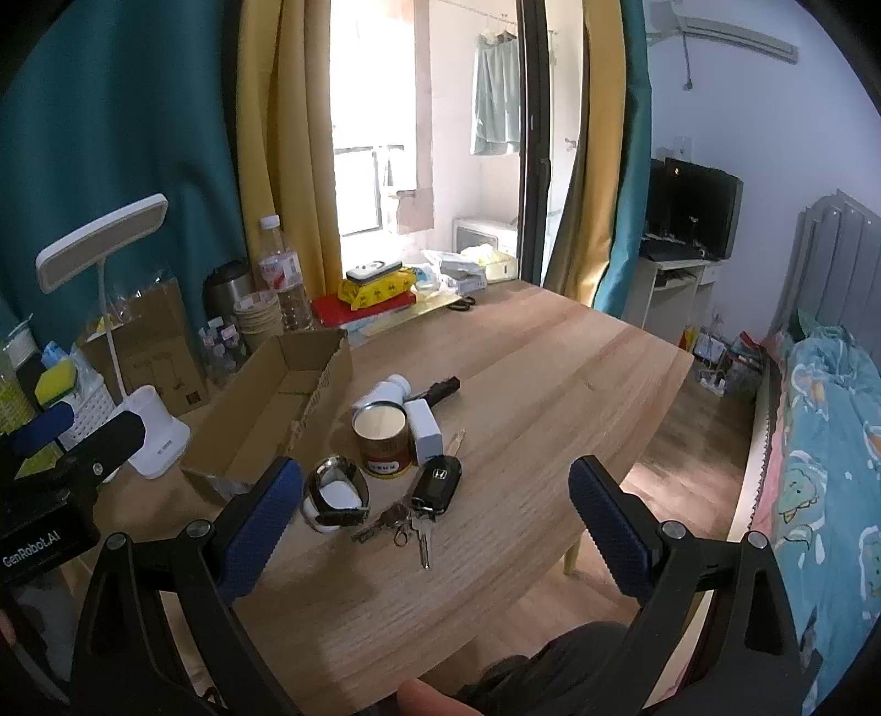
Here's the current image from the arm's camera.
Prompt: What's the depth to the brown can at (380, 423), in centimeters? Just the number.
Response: 32.3

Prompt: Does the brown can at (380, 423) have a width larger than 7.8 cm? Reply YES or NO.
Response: NO

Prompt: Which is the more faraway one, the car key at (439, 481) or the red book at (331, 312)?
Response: red book

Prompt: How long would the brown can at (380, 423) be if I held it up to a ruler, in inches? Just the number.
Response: 3.1

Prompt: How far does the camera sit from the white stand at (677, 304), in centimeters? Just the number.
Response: 126.7

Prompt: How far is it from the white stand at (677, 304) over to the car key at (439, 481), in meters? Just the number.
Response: 1.513

